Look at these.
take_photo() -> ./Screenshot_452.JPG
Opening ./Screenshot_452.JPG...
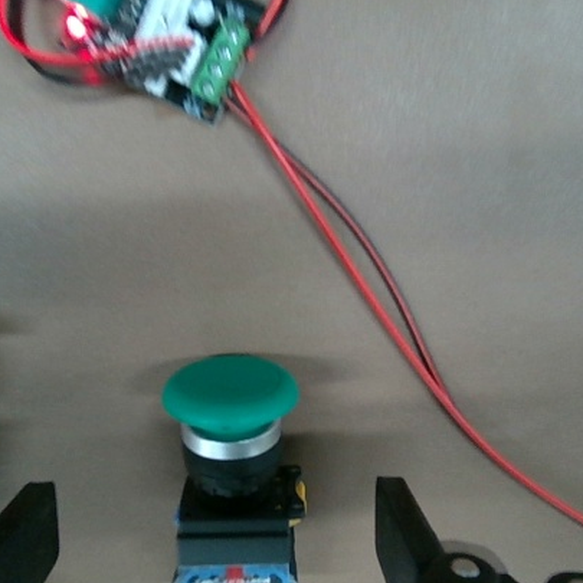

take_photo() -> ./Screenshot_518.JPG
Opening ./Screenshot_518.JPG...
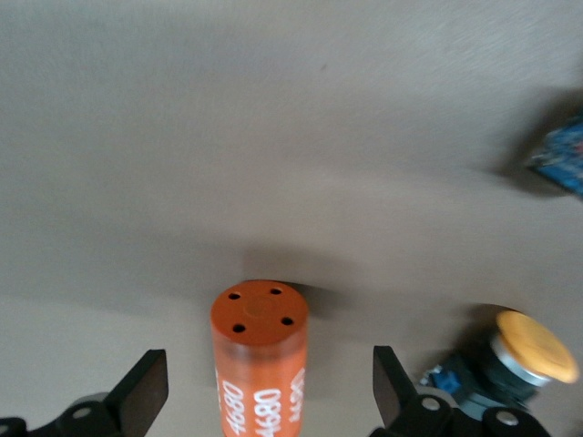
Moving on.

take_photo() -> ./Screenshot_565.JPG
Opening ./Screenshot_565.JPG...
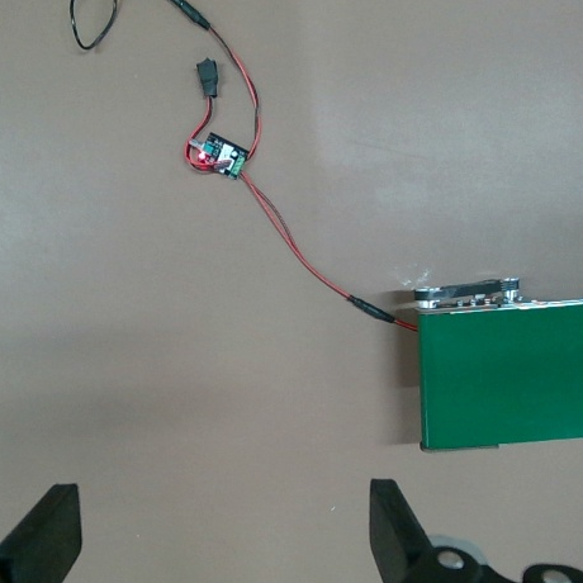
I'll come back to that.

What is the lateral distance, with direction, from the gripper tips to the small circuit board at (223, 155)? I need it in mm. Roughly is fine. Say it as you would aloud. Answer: Twenty-nine millimetres left
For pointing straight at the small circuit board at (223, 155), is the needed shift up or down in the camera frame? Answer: Up
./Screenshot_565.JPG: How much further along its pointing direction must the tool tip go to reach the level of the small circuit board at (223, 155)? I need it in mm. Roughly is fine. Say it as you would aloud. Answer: Four hundred one millimetres
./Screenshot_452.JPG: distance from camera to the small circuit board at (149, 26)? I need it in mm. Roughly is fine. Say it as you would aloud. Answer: One hundred forty-seven millimetres
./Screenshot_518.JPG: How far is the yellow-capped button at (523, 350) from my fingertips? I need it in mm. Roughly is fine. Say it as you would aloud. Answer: One hundred eighteen millimetres
